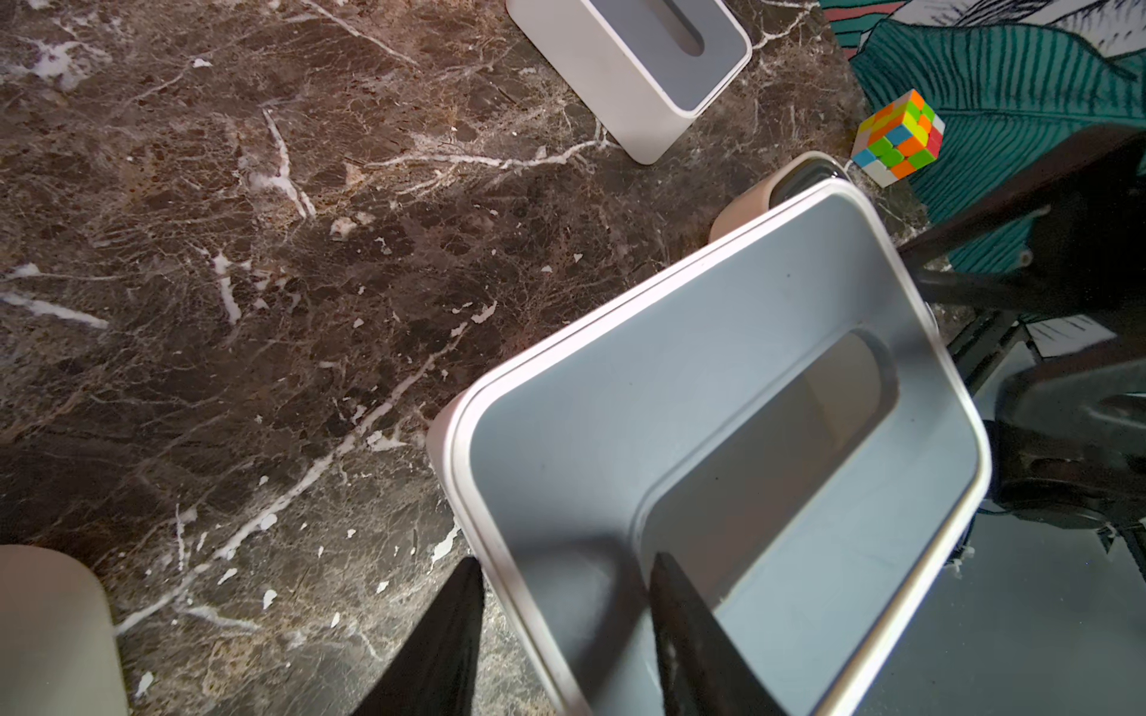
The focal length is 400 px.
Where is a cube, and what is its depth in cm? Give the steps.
Position in the image: (897, 145)
Opposite edges: (878, 111), (917, 169)
Span in pixels = sqrt((917 - 878)^2 + (169 - 111)^2) = 70 px
Real span: about 7.4 cm
Distance from the camera = focal length * real span / span in pixels = 400 * 7.4 / 70 = 42.3 cm
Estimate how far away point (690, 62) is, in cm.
31.1
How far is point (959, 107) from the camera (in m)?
0.489
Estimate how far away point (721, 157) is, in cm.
39.0
